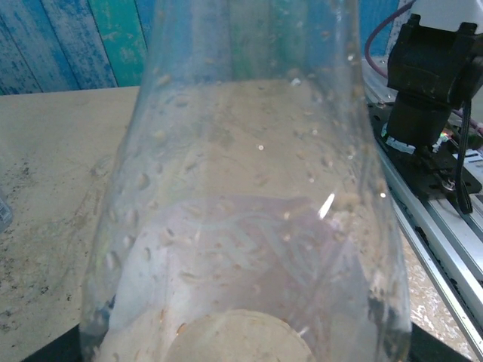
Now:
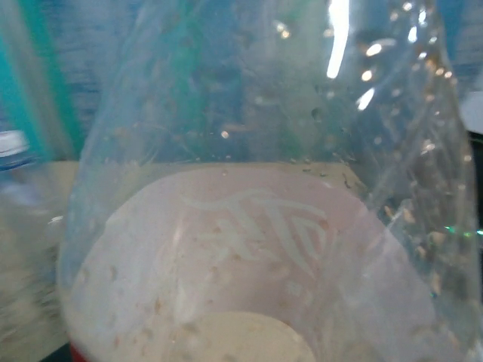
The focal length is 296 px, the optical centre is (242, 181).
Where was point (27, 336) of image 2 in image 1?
out of view
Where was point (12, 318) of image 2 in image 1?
out of view
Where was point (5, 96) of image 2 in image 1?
out of view
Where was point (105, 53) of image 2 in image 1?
out of view
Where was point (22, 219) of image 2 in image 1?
out of view
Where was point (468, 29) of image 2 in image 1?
out of view
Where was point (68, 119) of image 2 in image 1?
out of view
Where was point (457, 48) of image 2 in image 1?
out of view
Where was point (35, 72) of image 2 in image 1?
out of view
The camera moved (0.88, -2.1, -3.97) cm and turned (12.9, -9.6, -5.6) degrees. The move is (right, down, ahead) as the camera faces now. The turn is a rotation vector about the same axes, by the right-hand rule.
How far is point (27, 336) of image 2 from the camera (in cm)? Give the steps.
Match in image 1: out of view, so can't triangulate
Estimated depth ≈ 29.8 cm
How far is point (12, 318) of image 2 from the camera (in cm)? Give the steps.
Match in image 1: out of view, so can't triangulate
Estimated depth ≈ 31.8 cm
